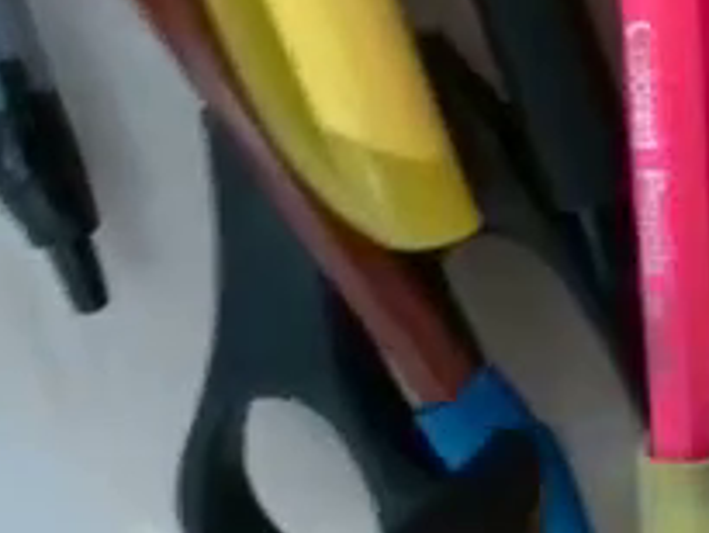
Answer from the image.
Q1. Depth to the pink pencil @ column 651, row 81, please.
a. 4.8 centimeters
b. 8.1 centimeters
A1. b

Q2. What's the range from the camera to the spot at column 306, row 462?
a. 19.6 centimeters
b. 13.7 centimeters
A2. b

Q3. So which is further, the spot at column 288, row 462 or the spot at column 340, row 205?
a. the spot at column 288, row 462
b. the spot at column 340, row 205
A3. a

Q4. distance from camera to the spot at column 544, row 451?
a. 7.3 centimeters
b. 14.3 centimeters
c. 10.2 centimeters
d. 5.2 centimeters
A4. c

